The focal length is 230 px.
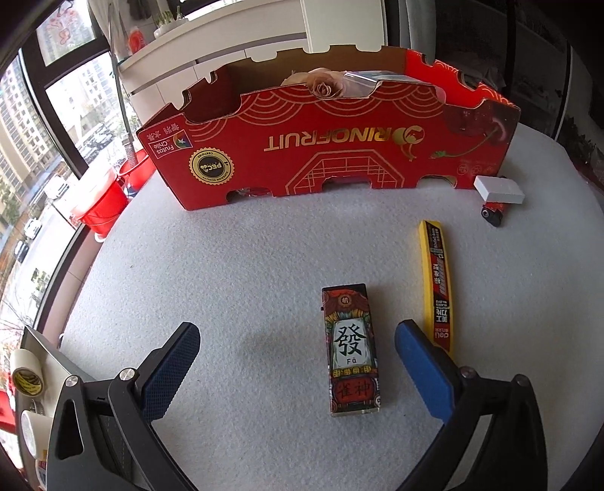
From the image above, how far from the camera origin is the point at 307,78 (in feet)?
0.656

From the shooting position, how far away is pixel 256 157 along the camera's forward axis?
0.481ft

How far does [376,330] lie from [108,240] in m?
0.271

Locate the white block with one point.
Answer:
(499, 189)

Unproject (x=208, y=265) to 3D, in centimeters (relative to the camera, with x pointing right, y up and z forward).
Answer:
(-6.2, -0.5, 15.4)

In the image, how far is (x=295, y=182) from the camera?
0.167 metres

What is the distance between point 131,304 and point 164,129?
13.2 cm

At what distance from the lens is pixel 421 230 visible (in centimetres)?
13.6

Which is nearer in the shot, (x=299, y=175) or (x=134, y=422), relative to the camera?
(x=134, y=422)

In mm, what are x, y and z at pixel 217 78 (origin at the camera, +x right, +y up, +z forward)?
(-105, 239, 227)

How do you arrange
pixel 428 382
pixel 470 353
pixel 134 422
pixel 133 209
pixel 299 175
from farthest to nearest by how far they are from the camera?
pixel 133 209 → pixel 299 175 → pixel 470 353 → pixel 428 382 → pixel 134 422

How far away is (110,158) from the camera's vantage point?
105.3cm

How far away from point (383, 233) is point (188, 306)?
13.7cm

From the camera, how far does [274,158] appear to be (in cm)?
14.8

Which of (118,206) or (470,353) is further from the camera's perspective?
(118,206)

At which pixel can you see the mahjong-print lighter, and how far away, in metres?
(353, 351), 0.098 metres

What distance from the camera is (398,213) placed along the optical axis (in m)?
0.154

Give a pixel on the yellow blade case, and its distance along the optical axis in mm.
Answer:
(438,286), 111 mm

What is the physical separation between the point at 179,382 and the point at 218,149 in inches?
5.53

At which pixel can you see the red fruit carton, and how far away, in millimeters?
(332,150), 141 millimeters

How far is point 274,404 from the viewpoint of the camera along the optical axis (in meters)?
0.100
